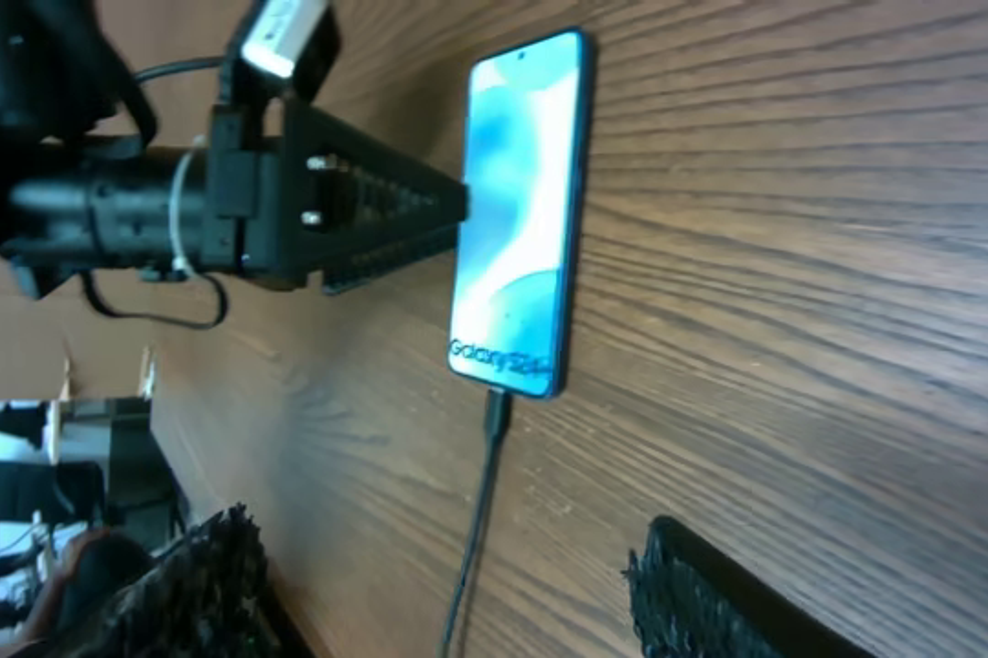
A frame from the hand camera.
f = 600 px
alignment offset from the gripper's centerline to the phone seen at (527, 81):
Right 2.9 cm, then up 6.1 cm
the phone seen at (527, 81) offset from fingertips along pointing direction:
21.6 cm
